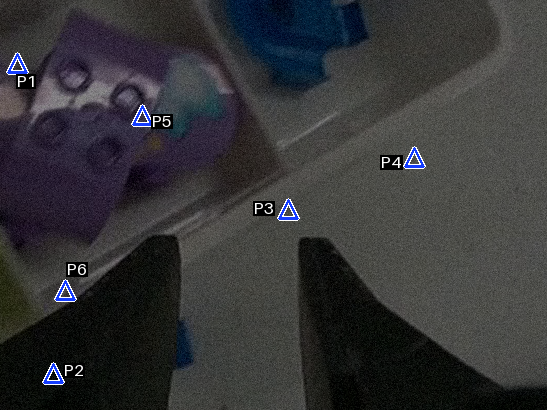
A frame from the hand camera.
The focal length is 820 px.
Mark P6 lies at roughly twenty-five centimetres from the camera.
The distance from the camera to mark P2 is nine centimetres.
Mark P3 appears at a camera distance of thirty centimetres.
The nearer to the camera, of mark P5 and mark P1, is mark P5.
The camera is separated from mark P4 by thirty-three centimetres.
